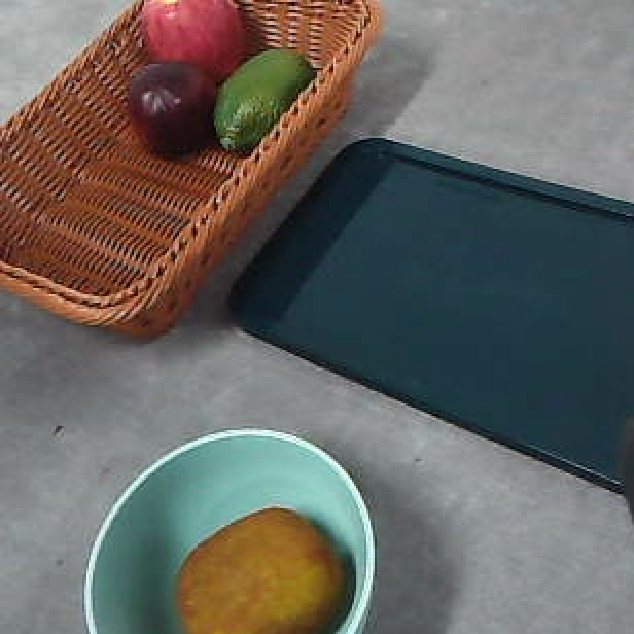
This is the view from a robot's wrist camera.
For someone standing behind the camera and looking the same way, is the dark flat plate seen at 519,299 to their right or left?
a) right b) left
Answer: a)
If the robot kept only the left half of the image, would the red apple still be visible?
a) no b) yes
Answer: b)
